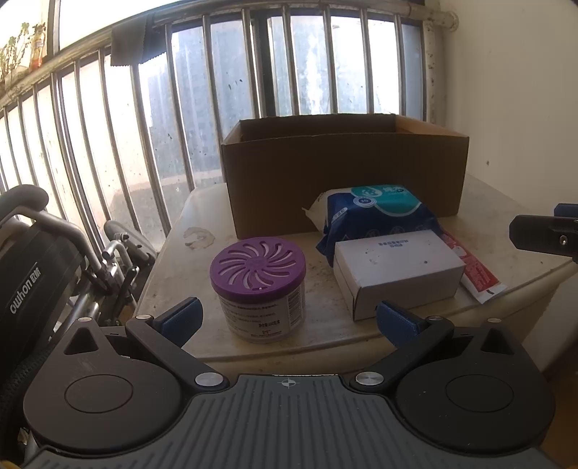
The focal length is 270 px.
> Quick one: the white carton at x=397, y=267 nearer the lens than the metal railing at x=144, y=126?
yes
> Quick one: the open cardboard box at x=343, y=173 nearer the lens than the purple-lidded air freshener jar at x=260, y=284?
no
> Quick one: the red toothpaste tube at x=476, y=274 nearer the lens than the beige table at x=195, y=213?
yes
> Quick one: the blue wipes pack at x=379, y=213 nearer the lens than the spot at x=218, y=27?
yes
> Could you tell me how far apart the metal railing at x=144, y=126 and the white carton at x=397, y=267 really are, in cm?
It's about 80.1 cm.
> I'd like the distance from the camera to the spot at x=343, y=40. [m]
0.653 m.
